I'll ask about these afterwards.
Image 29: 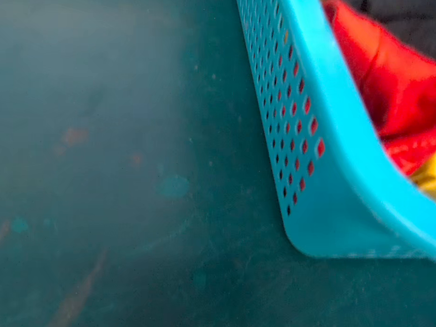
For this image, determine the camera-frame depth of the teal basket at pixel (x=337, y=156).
Approximately 9.3 centimeters
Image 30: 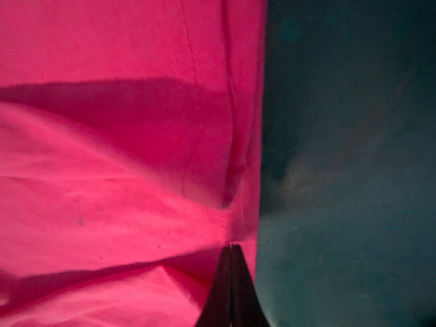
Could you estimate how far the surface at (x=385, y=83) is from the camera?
Approximately 6.5 centimeters
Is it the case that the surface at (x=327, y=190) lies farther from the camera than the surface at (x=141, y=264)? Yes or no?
No
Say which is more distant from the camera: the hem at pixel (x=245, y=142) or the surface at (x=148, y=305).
The surface at (x=148, y=305)
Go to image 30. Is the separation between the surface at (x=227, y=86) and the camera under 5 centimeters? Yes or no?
No
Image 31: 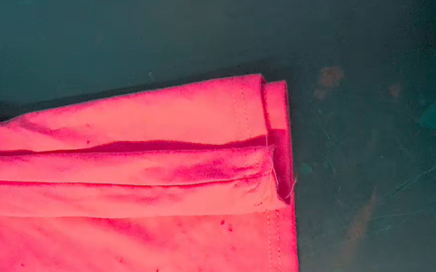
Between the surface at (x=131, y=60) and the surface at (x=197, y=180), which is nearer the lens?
The surface at (x=197, y=180)
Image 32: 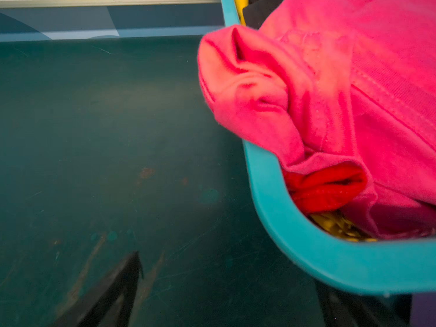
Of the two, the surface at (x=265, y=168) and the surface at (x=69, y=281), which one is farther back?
The surface at (x=69, y=281)
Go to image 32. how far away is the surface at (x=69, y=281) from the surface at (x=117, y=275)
Approximately 10.7 centimeters
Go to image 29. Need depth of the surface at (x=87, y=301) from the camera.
Approximately 14.2 centimeters
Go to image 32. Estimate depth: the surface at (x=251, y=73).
Approximately 8.6 centimeters
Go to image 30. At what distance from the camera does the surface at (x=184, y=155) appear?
Approximately 7.9 centimeters
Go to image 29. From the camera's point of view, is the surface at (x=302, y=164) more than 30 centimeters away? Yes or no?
No
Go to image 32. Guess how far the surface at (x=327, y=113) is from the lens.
Approximately 9.0 centimeters
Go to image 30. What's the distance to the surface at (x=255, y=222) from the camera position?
Approximately 10.0 centimeters
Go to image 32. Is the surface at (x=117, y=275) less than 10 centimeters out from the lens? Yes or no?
Yes
